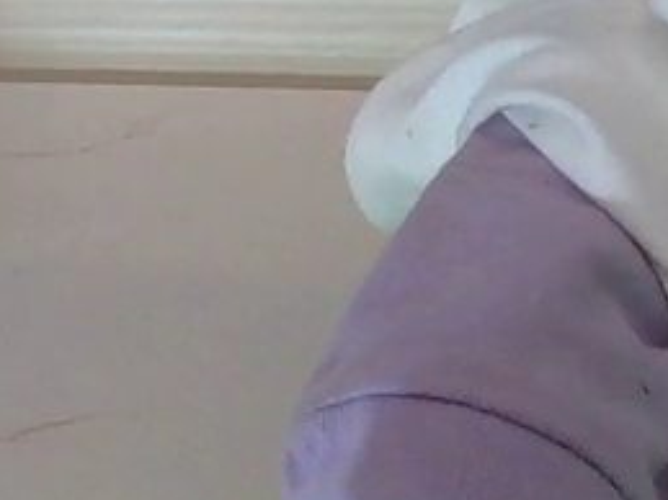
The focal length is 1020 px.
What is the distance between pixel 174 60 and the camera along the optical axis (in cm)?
48.9

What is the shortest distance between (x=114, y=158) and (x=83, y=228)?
0.051 metres

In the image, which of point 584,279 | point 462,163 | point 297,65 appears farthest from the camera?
point 297,65

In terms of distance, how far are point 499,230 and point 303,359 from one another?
0.473ft

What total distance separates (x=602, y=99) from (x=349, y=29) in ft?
0.923

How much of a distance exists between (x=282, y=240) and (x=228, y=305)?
0.039 meters

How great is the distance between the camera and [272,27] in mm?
470

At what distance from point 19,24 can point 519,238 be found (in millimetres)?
386

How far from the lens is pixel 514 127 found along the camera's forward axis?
0.666 ft

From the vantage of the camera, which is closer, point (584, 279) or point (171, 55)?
point (584, 279)

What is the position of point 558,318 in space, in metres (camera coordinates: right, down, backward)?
(0.036, 0.011, -0.160)

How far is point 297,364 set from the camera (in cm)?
30.9

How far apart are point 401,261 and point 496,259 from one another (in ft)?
0.053

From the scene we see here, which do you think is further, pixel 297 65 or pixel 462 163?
pixel 297 65

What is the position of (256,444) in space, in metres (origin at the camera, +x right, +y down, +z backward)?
(-0.022, 0.055, -0.282)

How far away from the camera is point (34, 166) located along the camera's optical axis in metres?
0.427

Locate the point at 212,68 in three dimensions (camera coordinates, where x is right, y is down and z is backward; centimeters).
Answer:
(-5.6, -8.4, -48.7)

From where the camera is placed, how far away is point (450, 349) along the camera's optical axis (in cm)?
15.2

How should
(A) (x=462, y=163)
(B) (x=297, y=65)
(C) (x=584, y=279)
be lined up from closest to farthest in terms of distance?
(C) (x=584, y=279) < (A) (x=462, y=163) < (B) (x=297, y=65)

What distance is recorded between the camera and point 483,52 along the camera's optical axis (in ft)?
0.727

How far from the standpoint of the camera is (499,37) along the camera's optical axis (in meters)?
0.225

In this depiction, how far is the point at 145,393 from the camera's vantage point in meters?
0.305
